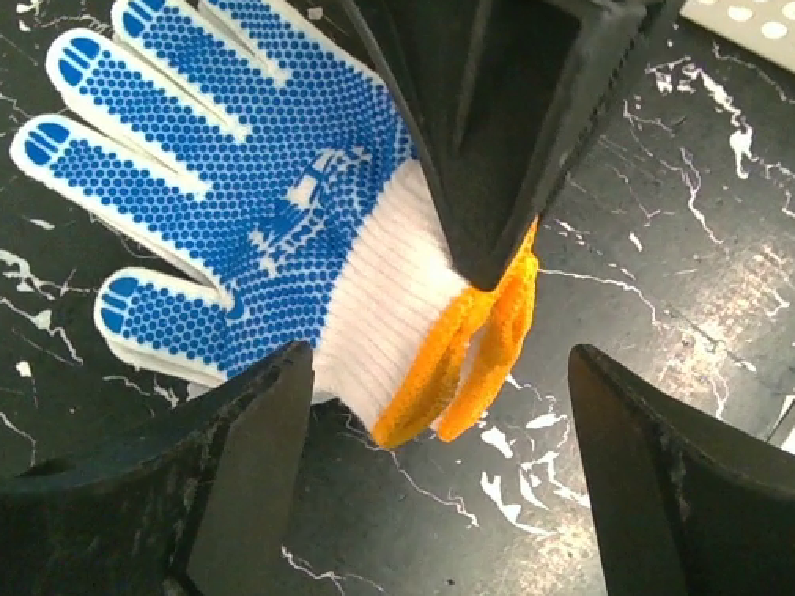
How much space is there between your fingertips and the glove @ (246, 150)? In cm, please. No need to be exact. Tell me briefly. Straight-line range from the fingertips to the glove @ (246, 150): 14 cm.
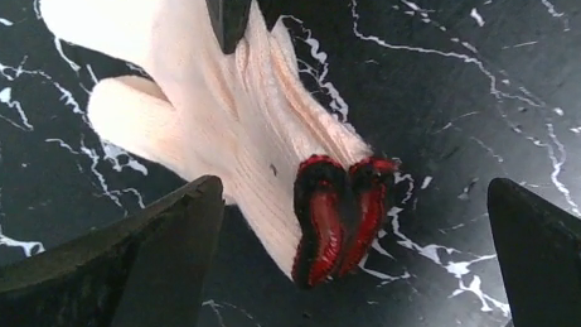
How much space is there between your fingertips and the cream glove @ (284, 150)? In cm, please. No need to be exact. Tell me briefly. Straight-line range from the fingertips to the cream glove @ (284, 150): 3 cm.
